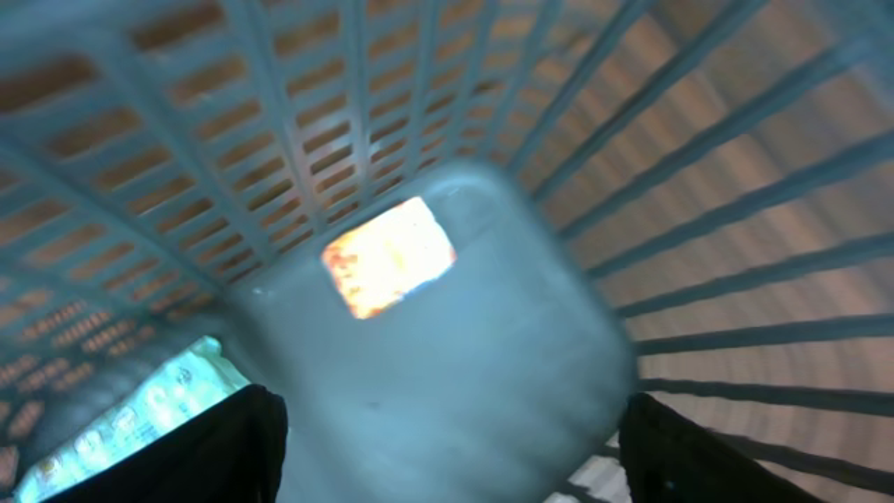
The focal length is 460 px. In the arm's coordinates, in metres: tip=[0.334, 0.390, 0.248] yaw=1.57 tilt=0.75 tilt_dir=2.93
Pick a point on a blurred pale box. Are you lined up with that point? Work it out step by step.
Blurred pale box: pixel (390, 257)
Spot straight below the gripper: (381, 390)
Error right in the image ~ 0.000 m
Error up in the image ~ 0.086 m
Image right, in the arm's axes = (cos(yaw), sin(yaw)) = (cos(1.57), sin(1.57)) = (0.001, 1.000)
Image up, in the arm's axes = (-sin(yaw), cos(yaw)) = (-1.000, 0.001)
Move = error right * image right + error up * image up = 0.000 * (0.001, 1.000) + 0.086 * (-1.000, 0.001) = (-0.086, 0.000) m
Goal = tip + move = (0.334, 0.390) + (-0.086, 0.000) = (0.248, 0.390) m
Length of the move = sqrt((-0.086)**2 + 0.000**2) = 0.086 m
Lined up (within 0.02 m)? 0.086 >= 0.02, so no
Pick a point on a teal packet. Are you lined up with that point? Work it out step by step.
Teal packet: pixel (126, 411)
Spot straight below the gripper: (381, 390)
Error right in the image ~ -0.147 m
Error up in the image ~ -0.013 m
Image right, in the arm's axes = (cos(yaw), sin(yaw)) = (cos(1.57), sin(1.57)) = (0.001, 1.000)
Image up, in the arm's axes = (-sin(yaw), cos(yaw)) = (-1.000, 0.001)
Move = error right * image right + error up * image up = -0.147 * (0.001, 1.000) + (-0.013) * (-1.000, 0.001) = (0.013, -0.147) m
Goal = tip + move = (0.334, 0.390) + (0.013, -0.147) = (0.347, 0.243) m
Length of the move = sqrt(0.013**2 + (-0.147)**2) = 0.148 m
Lined up (within 0.02 m)? 0.148 >= 0.02, so no
